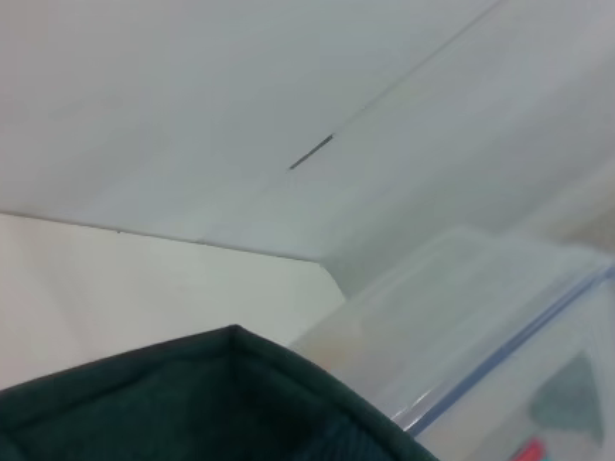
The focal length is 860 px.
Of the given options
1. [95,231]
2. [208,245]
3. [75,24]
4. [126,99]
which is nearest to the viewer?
[75,24]

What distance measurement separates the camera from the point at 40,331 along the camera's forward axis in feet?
1.548

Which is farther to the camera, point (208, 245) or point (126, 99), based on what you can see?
point (208, 245)

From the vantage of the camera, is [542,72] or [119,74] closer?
[119,74]

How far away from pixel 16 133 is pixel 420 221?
1.862ft

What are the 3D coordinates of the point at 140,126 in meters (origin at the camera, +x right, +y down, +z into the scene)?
(-0.096, -0.060, 0.499)

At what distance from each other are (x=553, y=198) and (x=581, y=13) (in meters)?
0.503

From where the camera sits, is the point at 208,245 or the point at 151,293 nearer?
the point at 151,293

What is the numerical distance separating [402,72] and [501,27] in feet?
0.258

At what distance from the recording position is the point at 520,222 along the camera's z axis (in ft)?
3.823

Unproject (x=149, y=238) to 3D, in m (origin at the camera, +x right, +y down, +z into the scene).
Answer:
(-0.118, 0.006, 0.640)

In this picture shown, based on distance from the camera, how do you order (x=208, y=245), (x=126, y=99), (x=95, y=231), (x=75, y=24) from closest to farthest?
(x=75, y=24), (x=126, y=99), (x=95, y=231), (x=208, y=245)

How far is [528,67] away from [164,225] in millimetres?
318

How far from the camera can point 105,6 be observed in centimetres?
39.6

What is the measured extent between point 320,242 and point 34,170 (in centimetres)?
39.9

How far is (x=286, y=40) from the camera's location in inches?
19.37

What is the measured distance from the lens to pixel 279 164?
63.6cm

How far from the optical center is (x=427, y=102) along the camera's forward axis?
66.5 cm

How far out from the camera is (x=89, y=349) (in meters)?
0.497

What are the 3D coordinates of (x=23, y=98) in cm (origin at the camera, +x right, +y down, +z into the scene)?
(-13.9, -6.5, 42.6)

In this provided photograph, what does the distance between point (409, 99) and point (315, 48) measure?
0.147 metres

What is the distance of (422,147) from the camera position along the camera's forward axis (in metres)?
0.748

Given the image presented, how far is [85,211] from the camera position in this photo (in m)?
0.559
